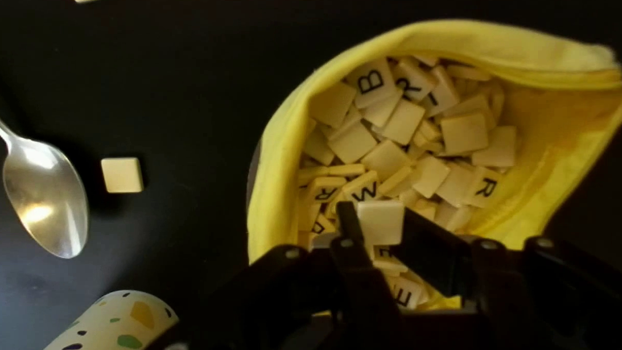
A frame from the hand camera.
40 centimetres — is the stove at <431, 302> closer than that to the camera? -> I don't see the stove anywhere in the frame.
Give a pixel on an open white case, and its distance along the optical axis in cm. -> I don't see an open white case.
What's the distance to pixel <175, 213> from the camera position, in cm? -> roughly 21.0 centimetres
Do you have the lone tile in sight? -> yes
